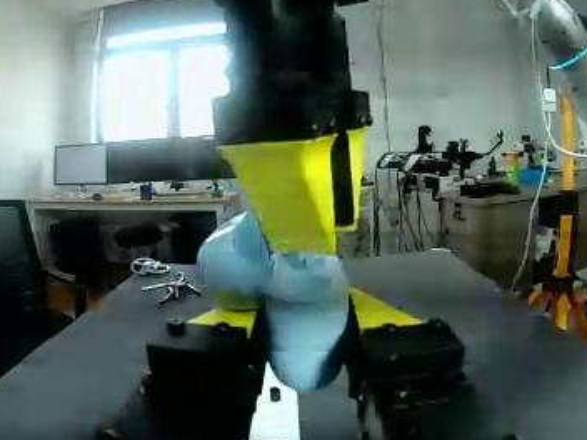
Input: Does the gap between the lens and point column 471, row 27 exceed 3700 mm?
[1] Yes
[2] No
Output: [2]
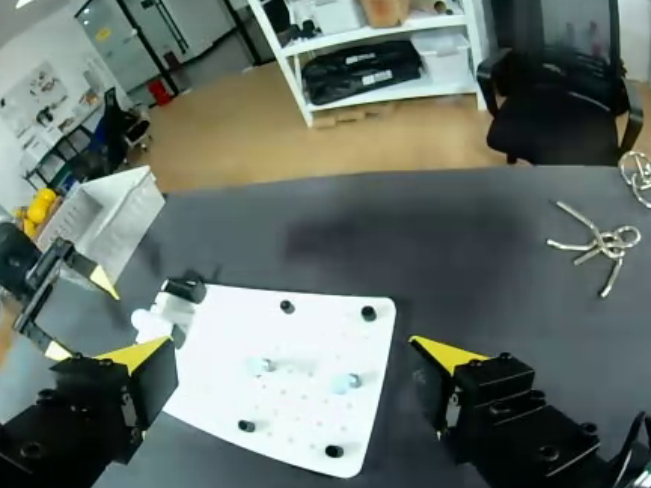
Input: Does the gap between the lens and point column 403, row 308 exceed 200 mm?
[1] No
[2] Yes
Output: [2]
